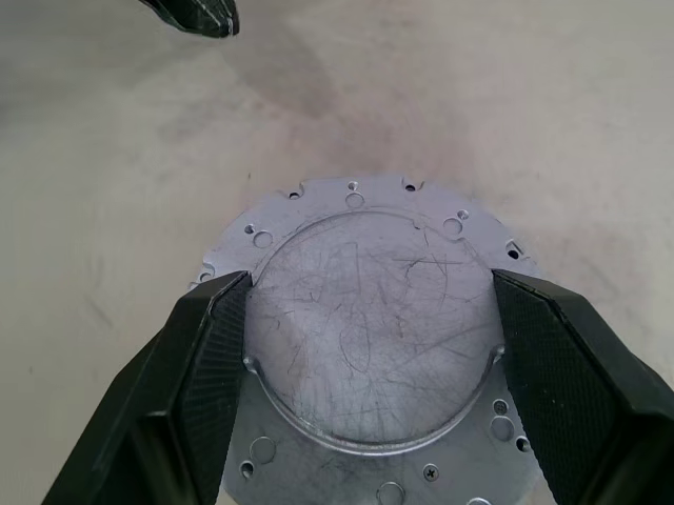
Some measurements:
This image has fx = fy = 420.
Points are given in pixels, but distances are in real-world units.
Query: What's the as-the-crow-flies distance from the spot at pixel (x=150, y=351) to the spot at pixel (x=409, y=250)? Reply in plain English.
Result: I'd say 6.4 cm.
Query: Compute the norm of the vector from the spot at pixel (x=466, y=169) to the spot at pixel (x=364, y=352). Reply in plain English.
Result: Straight line: 10.6 cm.
Query: Depth reading at the spot at pixel (x=106, y=256)? Reply in plain English.
Result: That's 16.3 cm.
Query: Find the distance between the spot at pixel (x=409, y=250) and the camera. Reply in plain English.
Result: It's 10.6 cm away.
Query: Looking at this photo, is the spot at pixel (x=364, y=352) farther from the camera than the spot at pixel (x=466, y=169)? Write 1 for yes and 0 for no.
Result: 0
Query: distance from camera to the spot at pixel (x=451, y=229)? Reply in plain English.
Result: That's 11.0 cm.
